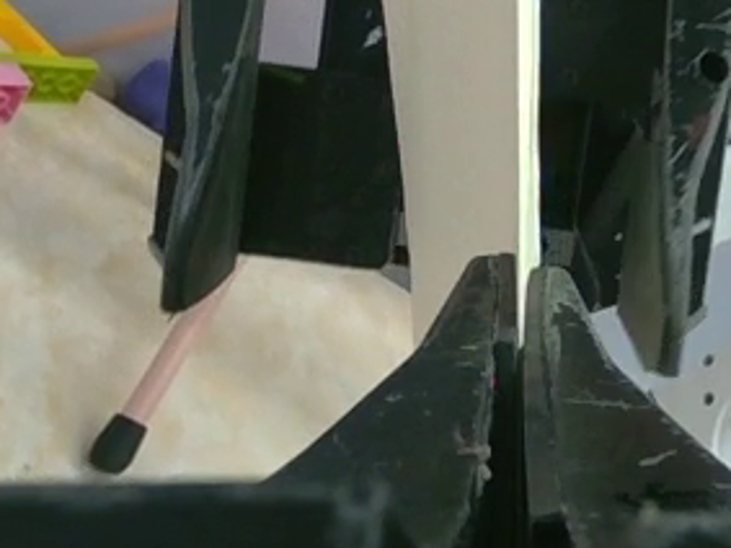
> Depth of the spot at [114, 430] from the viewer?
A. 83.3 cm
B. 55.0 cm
B.
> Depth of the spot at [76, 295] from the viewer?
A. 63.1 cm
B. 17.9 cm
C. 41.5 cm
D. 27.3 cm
A.
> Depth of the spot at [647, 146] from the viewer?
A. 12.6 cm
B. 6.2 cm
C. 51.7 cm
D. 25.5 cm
D.
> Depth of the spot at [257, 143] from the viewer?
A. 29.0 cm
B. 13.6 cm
A.
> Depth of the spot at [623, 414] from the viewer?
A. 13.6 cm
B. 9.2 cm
B.
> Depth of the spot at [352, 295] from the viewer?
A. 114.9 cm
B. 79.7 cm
B.
